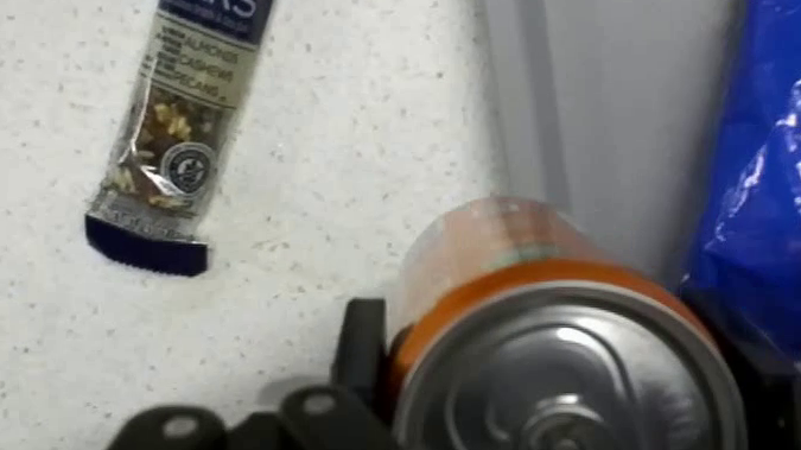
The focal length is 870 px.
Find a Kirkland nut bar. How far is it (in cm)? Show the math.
Pixel: (208, 56)
Edges: (151, 26), (258, 59)
Apparent span = √((258 - 151)² + (59 - 26)²) = 112 px
Actual span ≈ 3.6 cm
Distance = focal length · actual span / apparent span = 870 · 3.6 / 112 = 28.0 cm
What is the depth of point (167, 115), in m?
0.288
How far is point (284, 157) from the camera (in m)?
0.304
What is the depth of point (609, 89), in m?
0.287
